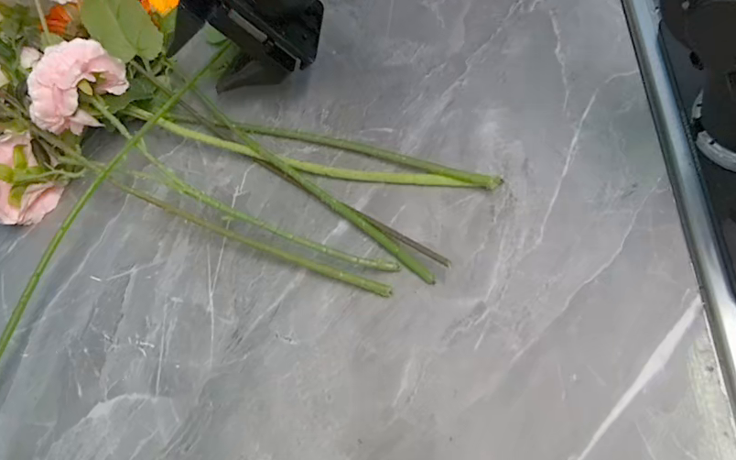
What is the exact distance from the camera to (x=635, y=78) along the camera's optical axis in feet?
1.350

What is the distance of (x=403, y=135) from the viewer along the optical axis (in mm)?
450

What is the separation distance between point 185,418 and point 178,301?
0.273 feet

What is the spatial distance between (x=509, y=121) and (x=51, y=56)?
359 mm

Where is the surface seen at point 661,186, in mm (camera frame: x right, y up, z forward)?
(172, 24, 366)

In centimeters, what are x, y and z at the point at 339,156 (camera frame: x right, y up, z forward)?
(-2.3, 5.2, 46.0)

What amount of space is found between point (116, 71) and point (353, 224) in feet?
0.820

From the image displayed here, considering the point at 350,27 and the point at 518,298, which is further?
the point at 350,27

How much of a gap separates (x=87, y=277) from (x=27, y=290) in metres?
0.054

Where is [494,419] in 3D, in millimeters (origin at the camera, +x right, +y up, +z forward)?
(66, -93, 327)

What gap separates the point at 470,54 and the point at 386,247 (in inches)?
6.58

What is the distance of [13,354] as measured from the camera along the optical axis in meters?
0.459

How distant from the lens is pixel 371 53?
507mm

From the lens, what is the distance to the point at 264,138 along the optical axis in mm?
494

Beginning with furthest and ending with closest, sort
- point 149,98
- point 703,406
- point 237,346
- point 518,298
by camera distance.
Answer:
point 149,98
point 237,346
point 518,298
point 703,406

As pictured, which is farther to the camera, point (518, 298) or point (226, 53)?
point (226, 53)

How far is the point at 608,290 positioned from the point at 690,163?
90 millimetres

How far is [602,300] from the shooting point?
341 millimetres

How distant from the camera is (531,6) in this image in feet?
1.567

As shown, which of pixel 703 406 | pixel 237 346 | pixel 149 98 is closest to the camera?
pixel 703 406

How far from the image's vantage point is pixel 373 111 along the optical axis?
1.551 feet

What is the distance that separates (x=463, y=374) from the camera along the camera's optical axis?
344mm
